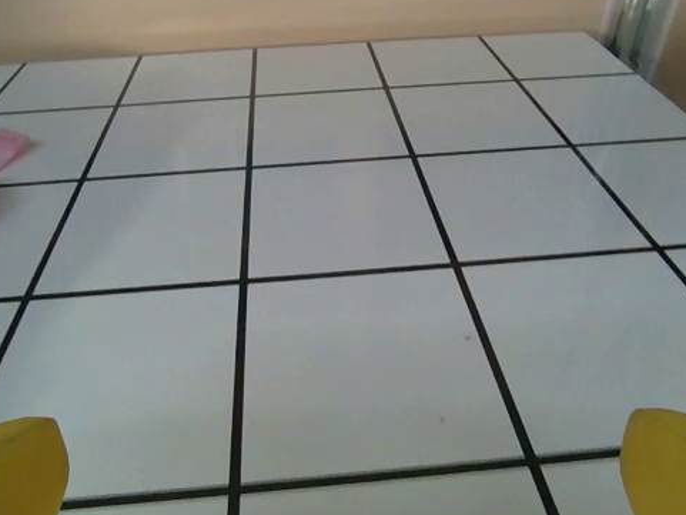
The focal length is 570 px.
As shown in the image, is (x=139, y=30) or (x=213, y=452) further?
(x=139, y=30)

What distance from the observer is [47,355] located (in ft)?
0.75

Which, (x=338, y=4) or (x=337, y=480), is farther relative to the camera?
(x=338, y=4)

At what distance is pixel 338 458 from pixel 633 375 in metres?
0.12

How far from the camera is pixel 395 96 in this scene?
0.41m

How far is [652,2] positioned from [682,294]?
352 millimetres

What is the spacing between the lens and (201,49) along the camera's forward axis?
1.645 feet

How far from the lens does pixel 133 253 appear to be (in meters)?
0.28

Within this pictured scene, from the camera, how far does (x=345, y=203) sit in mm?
308

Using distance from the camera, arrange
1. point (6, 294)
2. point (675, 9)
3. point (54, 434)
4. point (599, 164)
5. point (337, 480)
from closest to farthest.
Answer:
1. point (54, 434)
2. point (337, 480)
3. point (6, 294)
4. point (599, 164)
5. point (675, 9)

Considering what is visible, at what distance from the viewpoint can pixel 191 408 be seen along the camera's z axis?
210 mm

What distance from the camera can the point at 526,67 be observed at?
17.58 inches

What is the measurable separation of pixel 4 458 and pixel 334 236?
0.709 ft

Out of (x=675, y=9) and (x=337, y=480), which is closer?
(x=337, y=480)

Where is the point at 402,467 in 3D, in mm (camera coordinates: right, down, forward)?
(20, 70, 192)

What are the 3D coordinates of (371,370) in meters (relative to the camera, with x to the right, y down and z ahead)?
(0.011, 0.044, 0.223)

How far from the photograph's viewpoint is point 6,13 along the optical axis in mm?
468

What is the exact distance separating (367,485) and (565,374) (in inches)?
3.54

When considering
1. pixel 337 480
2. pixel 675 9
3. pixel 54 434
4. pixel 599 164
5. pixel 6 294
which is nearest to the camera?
pixel 54 434

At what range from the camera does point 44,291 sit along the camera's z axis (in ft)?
0.84

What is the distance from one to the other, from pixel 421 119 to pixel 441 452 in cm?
24.7

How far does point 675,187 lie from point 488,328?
16.2 centimetres

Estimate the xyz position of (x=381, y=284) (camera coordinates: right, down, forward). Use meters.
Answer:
(0.017, 0.012, 0.260)
